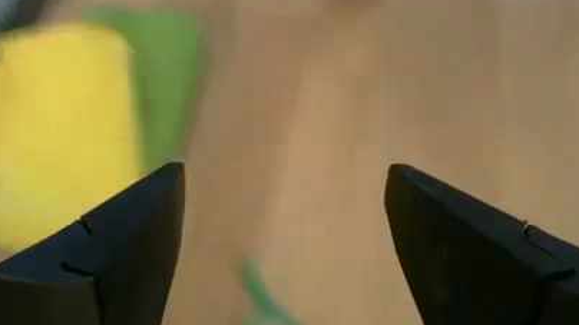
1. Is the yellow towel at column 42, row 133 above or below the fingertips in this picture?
above
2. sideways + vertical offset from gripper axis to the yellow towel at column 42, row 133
left: 130 millimeters, down: 51 millimeters
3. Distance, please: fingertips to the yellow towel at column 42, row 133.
206 millimeters
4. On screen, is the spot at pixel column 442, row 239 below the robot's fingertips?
yes
